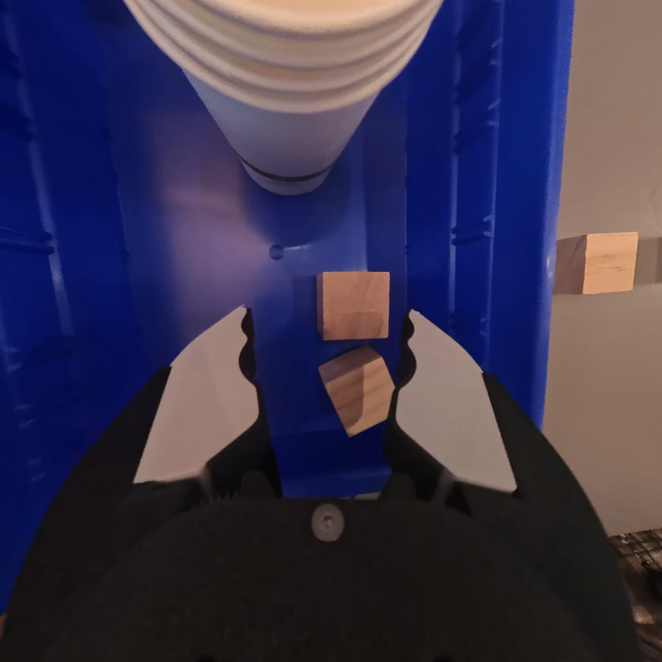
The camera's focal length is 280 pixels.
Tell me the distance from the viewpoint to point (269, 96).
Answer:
around 72 millimetres
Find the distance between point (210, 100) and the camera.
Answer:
around 87 millimetres
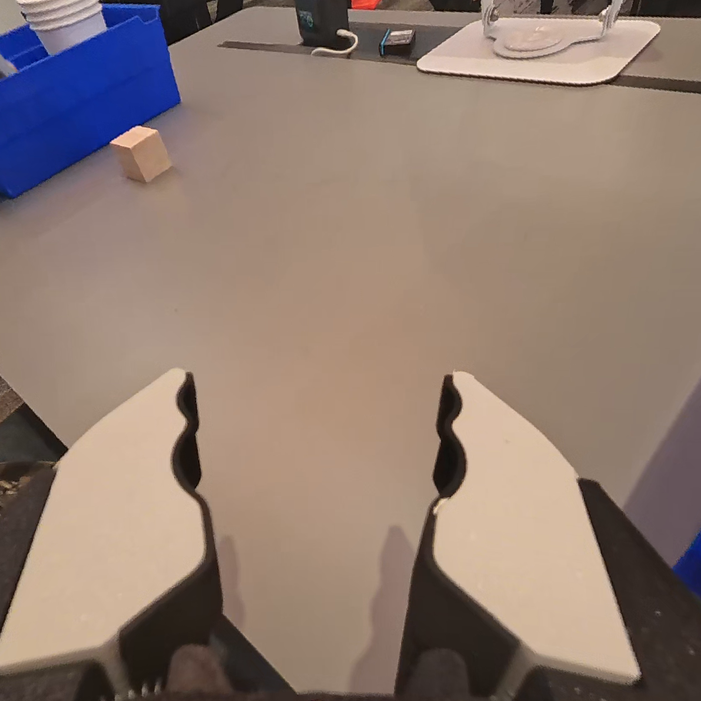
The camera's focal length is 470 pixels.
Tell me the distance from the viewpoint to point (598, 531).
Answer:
around 78 millimetres
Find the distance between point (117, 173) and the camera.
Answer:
around 560 millimetres
